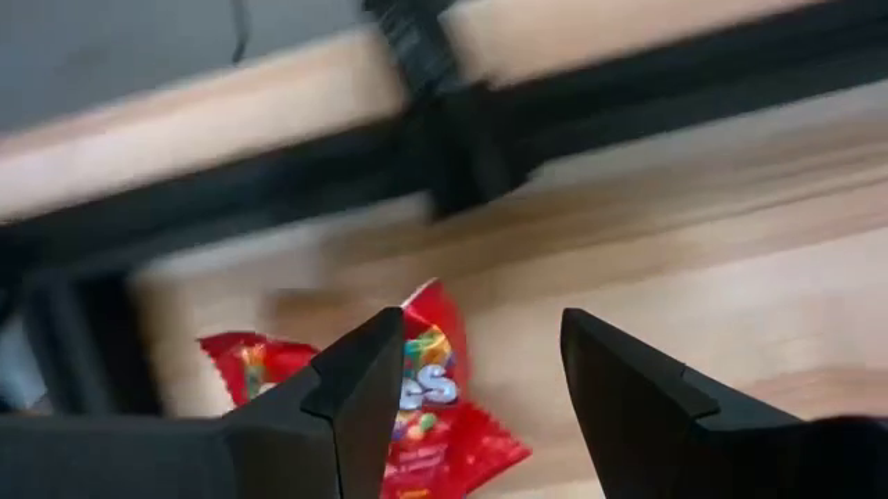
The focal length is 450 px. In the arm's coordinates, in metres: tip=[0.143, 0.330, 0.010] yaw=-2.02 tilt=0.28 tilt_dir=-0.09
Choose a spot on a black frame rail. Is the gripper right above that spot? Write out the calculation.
Black frame rail: at (799, 54)
Going straight down, the gripper lands at: (489, 319)
Error right in the picture ≈ 0.069 m
Error up in the picture ≈ 0.064 m
Picture right, in the arm's axes = (cos(yaw), sin(yaw)) = (cos(-2.02), sin(-2.02)) = (-0.434, -0.901)
Picture up, in the arm's axes = (-sin(yaw), cos(yaw)) = (0.901, -0.434)
Move = error right × picture right + error up × picture up = 0.069 × (-0.434, -0.901) + 0.064 × (0.901, -0.434) = (0.028, -0.090) m
Goal = tip + move = (0.143, 0.330) + (0.028, -0.090) = (0.171, 0.240) m
Length of the move = √(0.028² + (-0.090)²) = 0.094 m
Lined up (within 0.02 m)? 0.094 ≥ 0.02, so no
